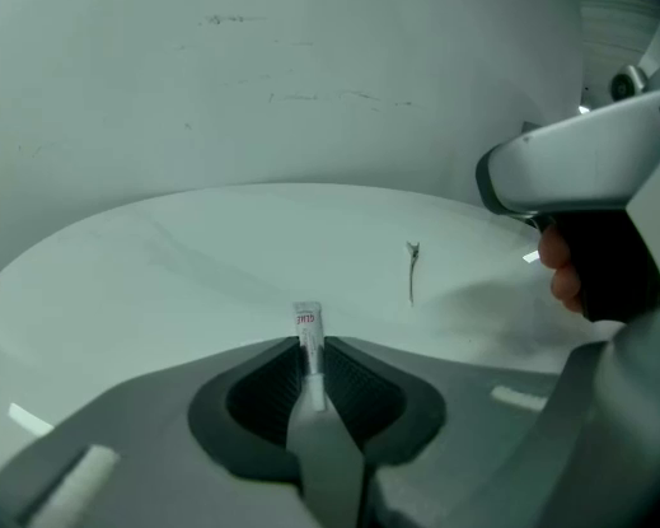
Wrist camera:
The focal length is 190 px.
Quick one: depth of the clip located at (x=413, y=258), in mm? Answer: 204 millimeters
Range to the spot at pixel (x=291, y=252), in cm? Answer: 19.4 centimeters
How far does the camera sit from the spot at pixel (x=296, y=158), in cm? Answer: 33.5 centimeters
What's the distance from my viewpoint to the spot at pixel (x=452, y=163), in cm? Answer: 45.4 centimeters
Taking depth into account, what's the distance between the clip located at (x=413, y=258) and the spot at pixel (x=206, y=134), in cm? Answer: 37.8 centimeters
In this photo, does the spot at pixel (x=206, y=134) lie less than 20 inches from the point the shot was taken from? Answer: yes
